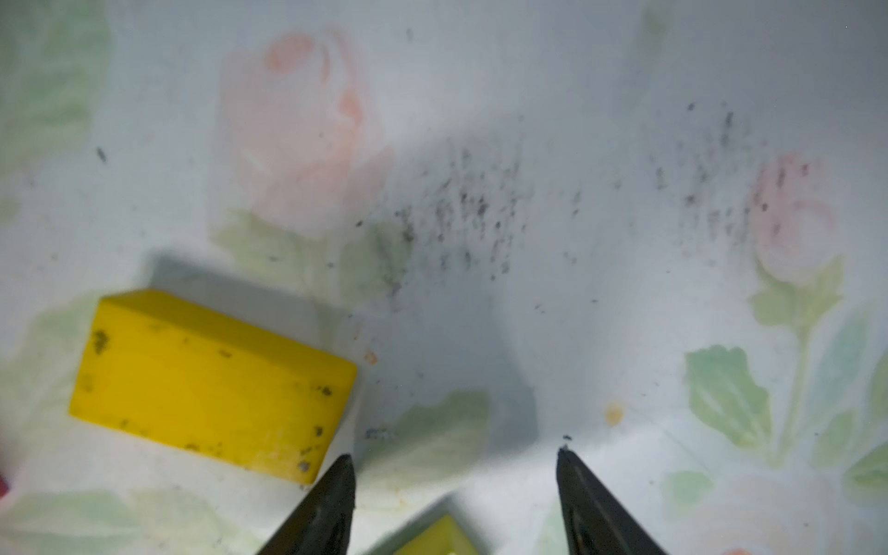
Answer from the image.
which direction should the robot hand go, and how much, to face the short yellow block seen at (211, 379) straight on
Round it. Write numbers in words. left: six centimetres / up: four centimetres
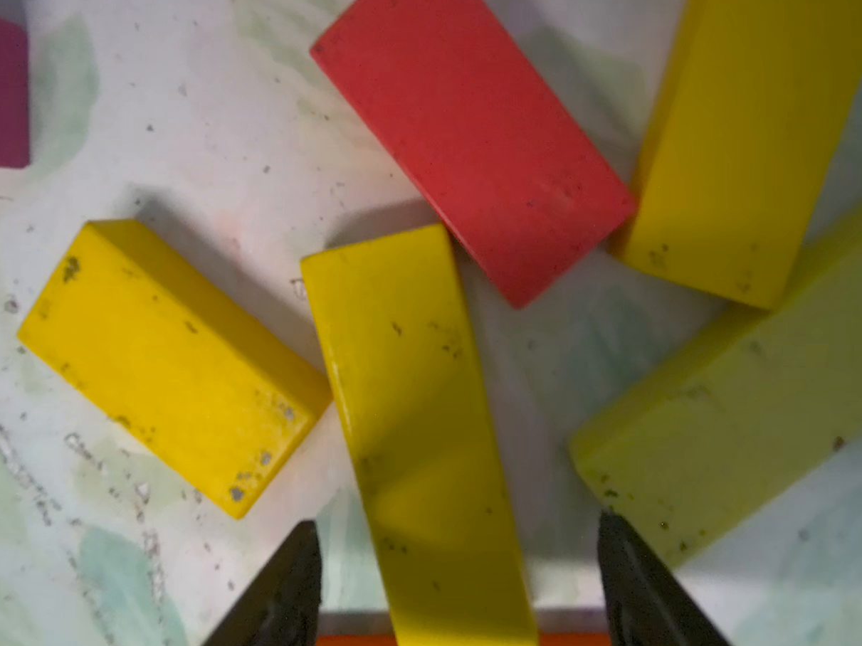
which direction should the robot hand go, and how much, to face the long pale lime block seen at (809, 353) straight on
Round it. Write numbers in words. right: seven centimetres / up: three centimetres
